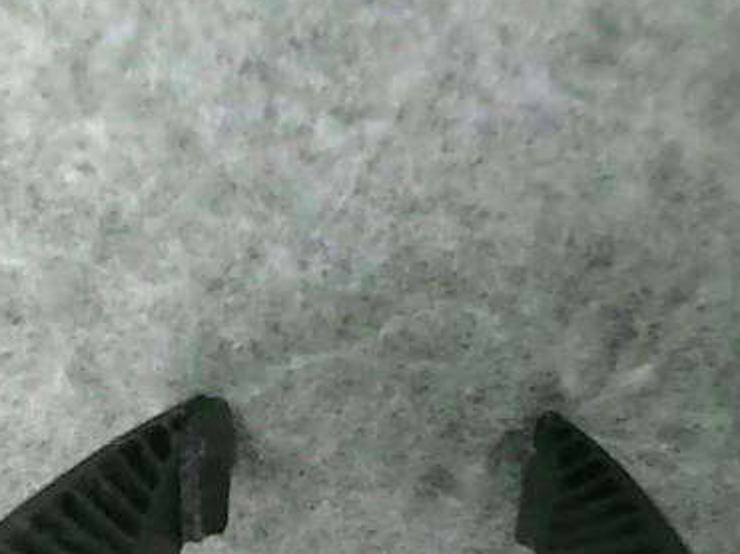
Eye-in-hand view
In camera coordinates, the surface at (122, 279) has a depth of 13 centimetres.
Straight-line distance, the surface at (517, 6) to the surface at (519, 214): 3 centimetres.
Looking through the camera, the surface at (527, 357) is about 14 centimetres away.
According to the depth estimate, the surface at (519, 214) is 13 centimetres from the camera.
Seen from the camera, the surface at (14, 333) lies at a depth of 13 centimetres.
